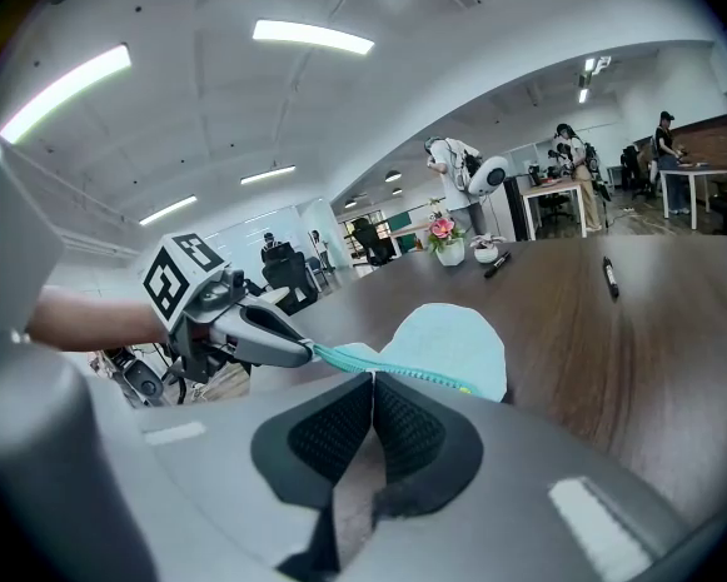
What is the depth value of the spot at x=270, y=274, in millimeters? 1903 mm
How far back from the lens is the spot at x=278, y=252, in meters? 1.908 m
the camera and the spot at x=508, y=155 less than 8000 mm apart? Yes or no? yes
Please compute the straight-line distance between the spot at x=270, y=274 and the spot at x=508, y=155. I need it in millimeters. 5812 mm
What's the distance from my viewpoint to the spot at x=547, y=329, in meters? 0.182 m
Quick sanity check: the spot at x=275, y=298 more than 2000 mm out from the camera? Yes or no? no
